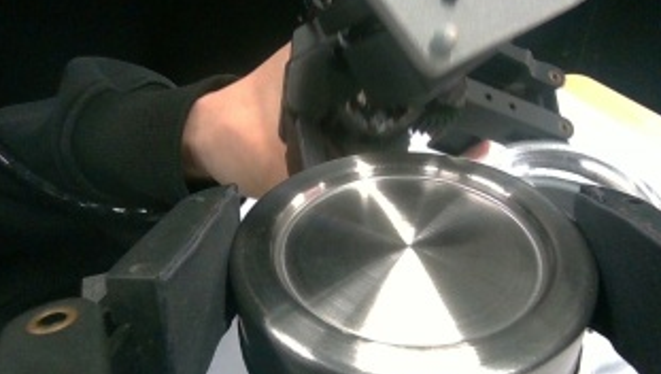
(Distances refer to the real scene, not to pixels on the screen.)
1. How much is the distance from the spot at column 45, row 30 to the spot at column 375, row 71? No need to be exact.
Around 79 cm.
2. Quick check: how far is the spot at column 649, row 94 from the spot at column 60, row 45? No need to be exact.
They're about 155 cm apart.
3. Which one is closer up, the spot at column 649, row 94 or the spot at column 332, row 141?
It looks like the spot at column 332, row 141 is nearer.
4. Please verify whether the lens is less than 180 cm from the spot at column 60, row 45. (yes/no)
Yes.
